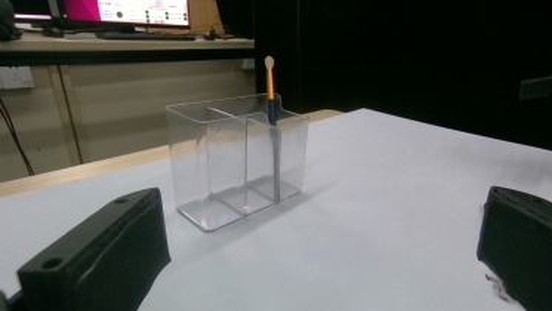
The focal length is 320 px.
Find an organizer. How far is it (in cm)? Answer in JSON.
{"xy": [236, 163], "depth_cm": 27.6}
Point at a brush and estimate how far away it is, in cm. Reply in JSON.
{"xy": [271, 97], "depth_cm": 34.3}
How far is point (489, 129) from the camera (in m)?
1.163
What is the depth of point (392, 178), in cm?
41.6
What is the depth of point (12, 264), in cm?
23.2
